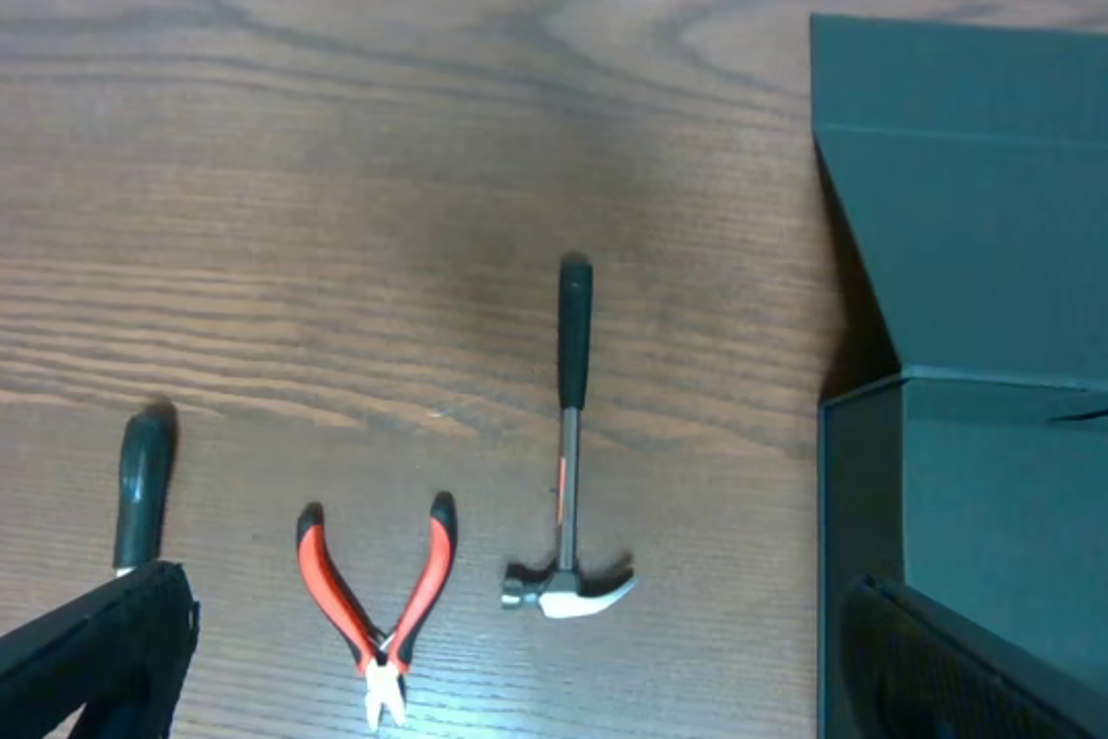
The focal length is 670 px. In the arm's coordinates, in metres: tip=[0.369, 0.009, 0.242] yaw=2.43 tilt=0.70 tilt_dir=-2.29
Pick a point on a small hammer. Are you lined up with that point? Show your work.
Small hammer: at (548, 588)
Spot straight below the gripper: (511, 554)
Gap right in the picture ≈ 0.018 m
Gap up in the picture ≈ -0.015 m
Picture right, in the arm's axes = (cos(yaw), sin(yaw)) = (cos(2.43), sin(2.43)) = (-0.757, 0.653)
Picture up, in the arm's axes = (-sin(yaw), cos(yaw)) = (-0.653, -0.757)
Move = gap right × picture right + gap up × picture up = 0.018 × (-0.757, 0.653) + (-0.015) × (-0.653, -0.757) = (-0.004, 0.023) m
Target = tip + move = (0.369, 0.009) + (-0.004, 0.023) = (0.365, 0.032) m
Length of the move = √((-0.004)² + 0.023²) = 0.023 m
Lined up (within 0.02 m)? 0.023 ≥ 0.02, so no
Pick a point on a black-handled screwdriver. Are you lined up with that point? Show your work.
Black-handled screwdriver: at (152, 428)
Spot straight below the gripper: (511, 554)
Gap right in the picture ≈ -0.181 m
Gap up in the picture ≈ 0.060 m
Picture right, in the arm's axes = (cos(yaw), sin(yaw)) = (cos(2.43), sin(2.43)) = (-0.757, 0.653)
Picture up, in the arm's axes = (-sin(yaw), cos(yaw)) = (-0.653, -0.757)
Move = gap right × picture right + gap up × picture up = -0.181 × (-0.757, 0.653) + 0.060 × (-0.653, -0.757) = (0.098, -0.164) m
Target = tip + move = (0.369, 0.009) + (0.098, -0.164) = (0.467, -0.155) m
Length of the move = √(0.098² + (-0.164)²) = 0.191 m
Lined up (within 0.02 m)? 0.191 ≥ 0.02, so no
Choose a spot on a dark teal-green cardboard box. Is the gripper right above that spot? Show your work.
Dark teal-green cardboard box: at (996, 177)
Spot straight below the gripper: (511, 554)
Gap right in the picture ≈ 0.266 m
Gap up in the picture ≈ 0.203 m
Picture right, in the arm's axes = (cos(yaw), sin(yaw)) = (cos(2.43), sin(2.43)) = (-0.757, 0.653)
Picture up, in the arm's axes = (-sin(yaw), cos(yaw)) = (-0.653, -0.757)
Move = gap right × picture right + gap up × picture up = 0.266 × (-0.757, 0.653) + 0.203 × (-0.653, -0.757) = (-0.334, 0.020) m
Target = tip + move = (0.369, 0.009) + (-0.334, 0.020) = (0.035, 0.029) m
Length of the move = √((-0.334)² + 0.020²) = 0.335 m
Lined up (within 0.02 m)? 0.335 ≥ 0.02, so no
